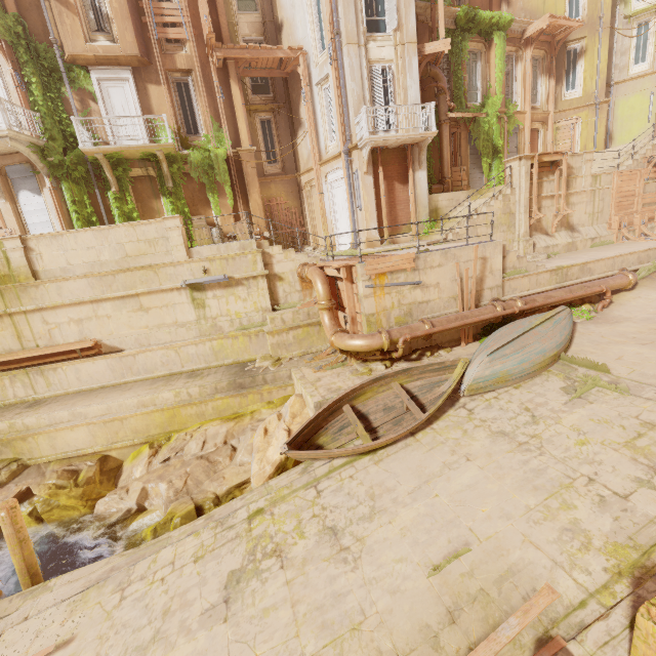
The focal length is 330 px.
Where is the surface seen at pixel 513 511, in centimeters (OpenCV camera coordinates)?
(330, 328, 586)

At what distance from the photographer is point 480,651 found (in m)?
4.27

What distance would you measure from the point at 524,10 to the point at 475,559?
29.7 meters

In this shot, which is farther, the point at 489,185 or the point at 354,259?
the point at 489,185

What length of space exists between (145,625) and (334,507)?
396cm

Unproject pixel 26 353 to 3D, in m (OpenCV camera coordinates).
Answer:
(-10.65, 0.89, 11.57)

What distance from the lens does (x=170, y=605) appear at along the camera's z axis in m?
6.18

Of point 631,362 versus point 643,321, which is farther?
point 643,321

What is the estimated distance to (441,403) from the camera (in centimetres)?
842

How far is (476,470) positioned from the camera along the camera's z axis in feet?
22.6

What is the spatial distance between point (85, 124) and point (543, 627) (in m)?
21.6

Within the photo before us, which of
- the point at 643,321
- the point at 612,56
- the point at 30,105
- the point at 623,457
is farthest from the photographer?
the point at 612,56

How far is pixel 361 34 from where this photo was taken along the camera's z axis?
45.6 feet

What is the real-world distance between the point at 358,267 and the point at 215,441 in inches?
278

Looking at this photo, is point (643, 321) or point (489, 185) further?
point (489, 185)

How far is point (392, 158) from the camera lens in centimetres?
1549

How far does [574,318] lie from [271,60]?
60.3ft

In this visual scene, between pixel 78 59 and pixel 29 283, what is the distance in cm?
1014

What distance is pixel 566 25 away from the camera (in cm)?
1873

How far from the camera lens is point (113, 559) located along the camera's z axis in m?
7.93

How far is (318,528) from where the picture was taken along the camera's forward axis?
6742 mm

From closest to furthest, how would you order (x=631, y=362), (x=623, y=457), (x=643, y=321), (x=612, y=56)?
(x=623, y=457), (x=631, y=362), (x=643, y=321), (x=612, y=56)

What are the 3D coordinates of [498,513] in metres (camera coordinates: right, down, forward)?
(3.08, 3.34, 5.93)
